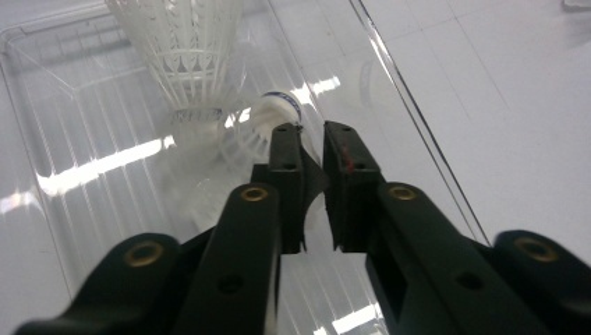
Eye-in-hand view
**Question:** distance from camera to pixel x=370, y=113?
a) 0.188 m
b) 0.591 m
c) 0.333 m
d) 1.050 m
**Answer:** a) 0.188 m

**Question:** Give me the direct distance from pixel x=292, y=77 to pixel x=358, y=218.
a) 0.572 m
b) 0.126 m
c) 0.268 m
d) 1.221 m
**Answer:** b) 0.126 m

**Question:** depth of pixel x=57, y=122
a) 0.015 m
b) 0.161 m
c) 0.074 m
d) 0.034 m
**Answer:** b) 0.161 m

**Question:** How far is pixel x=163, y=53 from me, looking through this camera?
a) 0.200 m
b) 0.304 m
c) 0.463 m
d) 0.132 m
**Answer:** d) 0.132 m

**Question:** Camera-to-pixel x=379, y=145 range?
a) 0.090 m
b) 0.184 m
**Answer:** b) 0.184 m

